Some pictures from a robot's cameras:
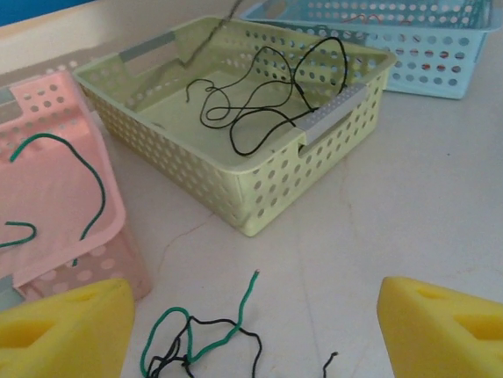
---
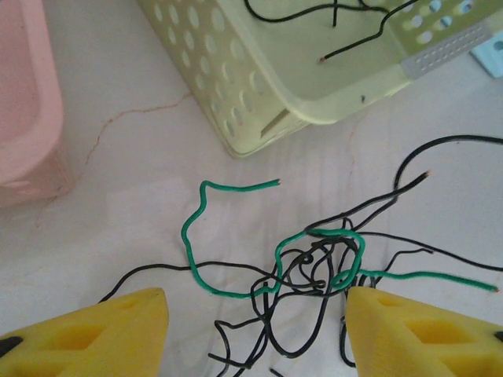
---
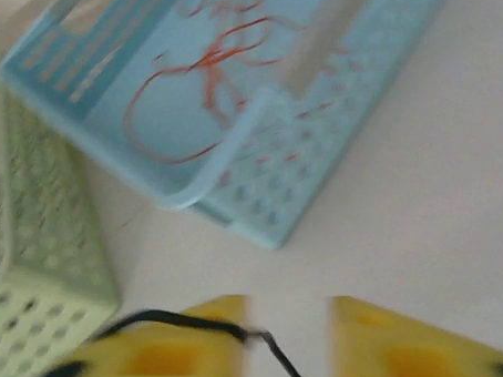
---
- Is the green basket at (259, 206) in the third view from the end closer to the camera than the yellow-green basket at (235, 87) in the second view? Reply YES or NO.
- NO
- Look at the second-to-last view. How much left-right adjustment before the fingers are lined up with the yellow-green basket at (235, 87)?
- left: 1 cm
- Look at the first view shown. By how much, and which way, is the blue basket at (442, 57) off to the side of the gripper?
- right: 20 cm
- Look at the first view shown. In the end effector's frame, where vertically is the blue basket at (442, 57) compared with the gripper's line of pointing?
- up: 2 cm
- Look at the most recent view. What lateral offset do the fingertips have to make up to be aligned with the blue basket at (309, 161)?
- right: 1 cm
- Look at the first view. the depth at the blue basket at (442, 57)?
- ~36 cm
